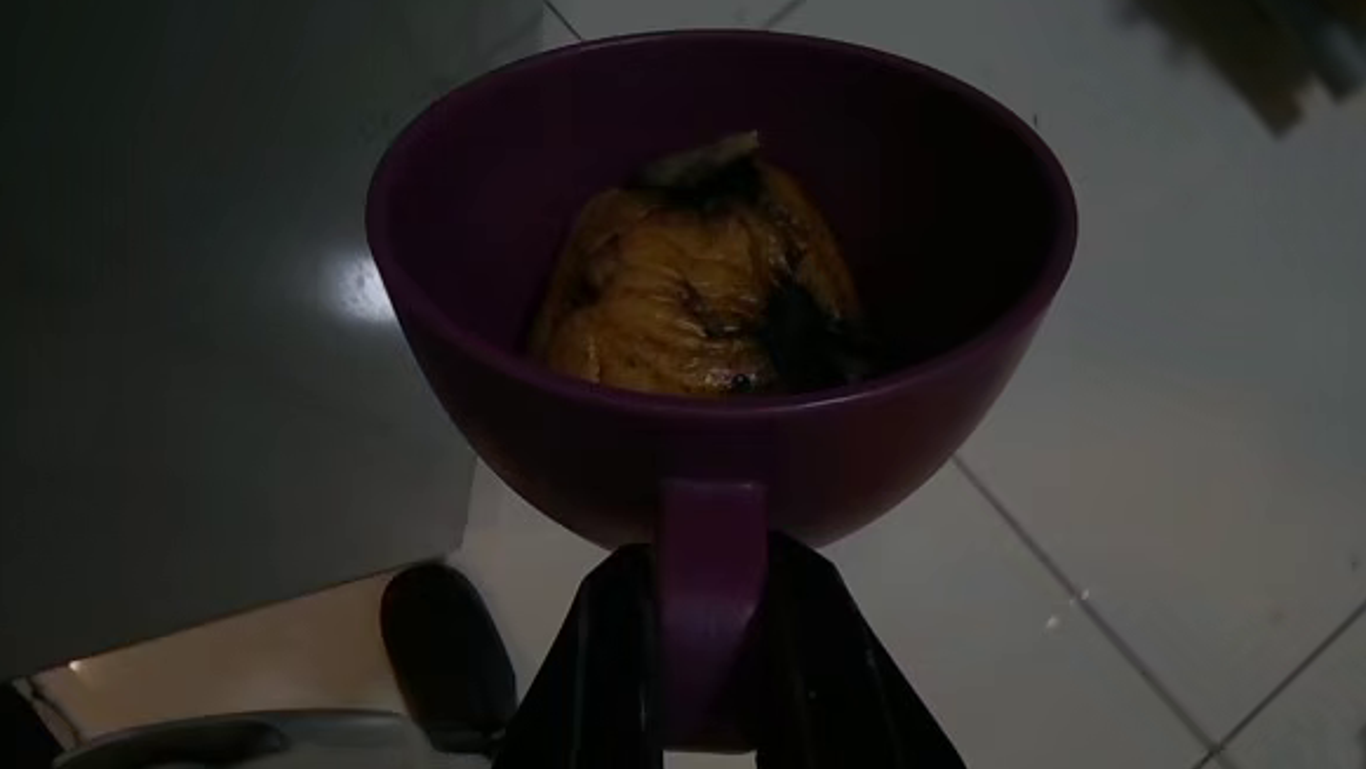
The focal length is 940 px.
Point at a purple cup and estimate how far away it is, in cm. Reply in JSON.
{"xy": [666, 452], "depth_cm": 9.7}
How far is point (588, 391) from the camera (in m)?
0.094
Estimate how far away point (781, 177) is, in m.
0.161
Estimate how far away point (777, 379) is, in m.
0.141
